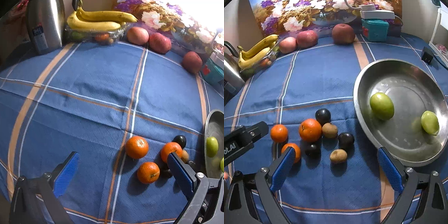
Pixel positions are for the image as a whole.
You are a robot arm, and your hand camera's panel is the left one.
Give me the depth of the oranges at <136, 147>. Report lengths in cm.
14.2 centimetres.
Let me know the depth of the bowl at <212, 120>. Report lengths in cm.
20.4 centimetres.
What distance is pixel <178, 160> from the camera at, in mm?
77 millimetres.
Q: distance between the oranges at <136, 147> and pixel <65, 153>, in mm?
116 millimetres.
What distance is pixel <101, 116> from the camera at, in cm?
18.5 centimetres.
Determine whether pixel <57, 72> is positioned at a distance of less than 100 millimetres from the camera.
No.
